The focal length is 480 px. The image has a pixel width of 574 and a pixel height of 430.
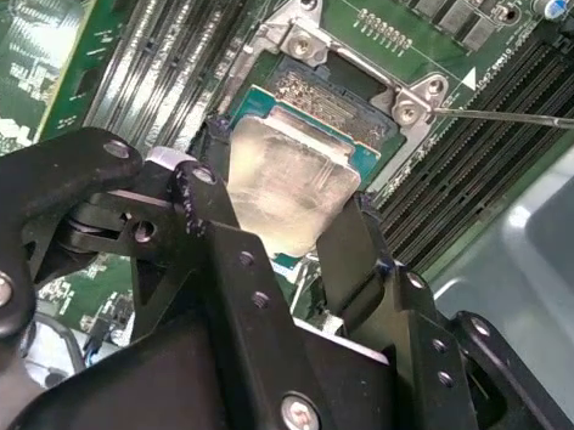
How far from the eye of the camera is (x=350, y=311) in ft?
0.419

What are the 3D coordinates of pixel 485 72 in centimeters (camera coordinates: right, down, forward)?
(7.1, -5.1, 17.7)

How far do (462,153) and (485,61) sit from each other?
3.5 cm

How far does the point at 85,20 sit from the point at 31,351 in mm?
209

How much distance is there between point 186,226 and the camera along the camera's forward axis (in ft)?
0.320

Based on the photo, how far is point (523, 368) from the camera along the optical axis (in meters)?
0.108

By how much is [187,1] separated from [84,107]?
0.051 meters

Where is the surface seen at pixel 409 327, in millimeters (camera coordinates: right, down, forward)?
(24, 22, 98)

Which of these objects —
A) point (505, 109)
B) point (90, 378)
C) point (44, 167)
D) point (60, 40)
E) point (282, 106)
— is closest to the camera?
point (90, 378)

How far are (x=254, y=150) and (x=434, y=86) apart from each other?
7.9 cm

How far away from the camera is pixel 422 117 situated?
0.595 ft

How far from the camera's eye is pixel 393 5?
162 millimetres

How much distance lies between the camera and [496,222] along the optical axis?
0.212 m

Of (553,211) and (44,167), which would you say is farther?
(553,211)

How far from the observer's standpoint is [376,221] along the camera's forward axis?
146 millimetres

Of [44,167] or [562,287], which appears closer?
[44,167]

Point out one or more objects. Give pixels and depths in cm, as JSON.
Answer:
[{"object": "cpu", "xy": [292, 179], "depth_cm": 14.6}]

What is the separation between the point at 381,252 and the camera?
5.19 inches
